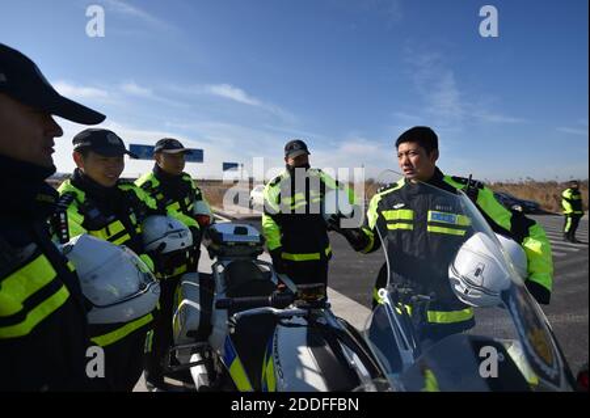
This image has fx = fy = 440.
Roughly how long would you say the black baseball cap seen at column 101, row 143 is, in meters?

0.286 m

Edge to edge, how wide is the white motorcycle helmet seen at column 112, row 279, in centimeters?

23.4 cm

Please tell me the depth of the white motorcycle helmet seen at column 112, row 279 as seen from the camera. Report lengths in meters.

1.359 m

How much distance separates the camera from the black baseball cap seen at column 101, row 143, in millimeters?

1888 mm

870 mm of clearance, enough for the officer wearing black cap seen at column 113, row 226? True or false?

True

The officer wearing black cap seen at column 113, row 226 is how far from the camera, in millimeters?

1884 mm

